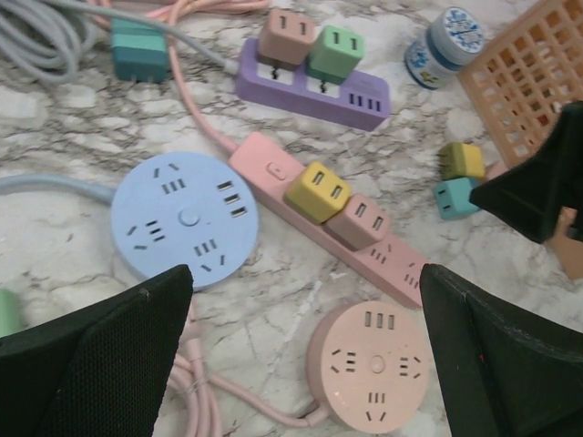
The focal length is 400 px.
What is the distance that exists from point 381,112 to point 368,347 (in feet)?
0.769

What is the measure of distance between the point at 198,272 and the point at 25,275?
115mm

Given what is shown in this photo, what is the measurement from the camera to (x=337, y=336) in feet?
1.059

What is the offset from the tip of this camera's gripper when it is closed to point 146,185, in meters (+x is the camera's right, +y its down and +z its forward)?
(-0.113, -0.045, 0.154)

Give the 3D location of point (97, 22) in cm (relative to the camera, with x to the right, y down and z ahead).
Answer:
(-16.4, -16.7, 34.9)

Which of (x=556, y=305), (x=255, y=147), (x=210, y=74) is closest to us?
(x=255, y=147)

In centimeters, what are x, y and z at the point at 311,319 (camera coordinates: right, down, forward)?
(1.8, 8.9, 34.9)

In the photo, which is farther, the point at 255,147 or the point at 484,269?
the point at 484,269

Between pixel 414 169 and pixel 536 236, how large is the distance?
7.10 inches

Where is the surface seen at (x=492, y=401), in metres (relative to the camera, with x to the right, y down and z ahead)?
(0.046, 0.042, 0.086)

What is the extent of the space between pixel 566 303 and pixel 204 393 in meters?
0.453

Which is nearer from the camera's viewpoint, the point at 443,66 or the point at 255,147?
the point at 255,147

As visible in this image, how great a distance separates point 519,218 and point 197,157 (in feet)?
0.855

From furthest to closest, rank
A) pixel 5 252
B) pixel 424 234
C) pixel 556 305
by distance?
pixel 556 305 → pixel 424 234 → pixel 5 252

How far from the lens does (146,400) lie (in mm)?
112

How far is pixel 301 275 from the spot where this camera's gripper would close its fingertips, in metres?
0.211

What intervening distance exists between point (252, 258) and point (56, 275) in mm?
144

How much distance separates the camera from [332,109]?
396 millimetres

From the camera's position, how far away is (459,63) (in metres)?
0.436

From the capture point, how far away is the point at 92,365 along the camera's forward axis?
8.7 centimetres

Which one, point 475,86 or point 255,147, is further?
point 475,86

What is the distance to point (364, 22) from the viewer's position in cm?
47.5

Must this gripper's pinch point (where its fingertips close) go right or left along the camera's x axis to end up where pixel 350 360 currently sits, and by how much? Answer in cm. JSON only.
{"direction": "right", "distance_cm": 4.3}

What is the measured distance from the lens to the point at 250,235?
321 mm

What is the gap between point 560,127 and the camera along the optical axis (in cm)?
24.2

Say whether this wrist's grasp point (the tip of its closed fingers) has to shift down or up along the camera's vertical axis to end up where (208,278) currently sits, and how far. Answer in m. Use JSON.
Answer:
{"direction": "down", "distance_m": 0.024}

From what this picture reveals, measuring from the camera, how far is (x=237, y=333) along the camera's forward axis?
1.066 feet
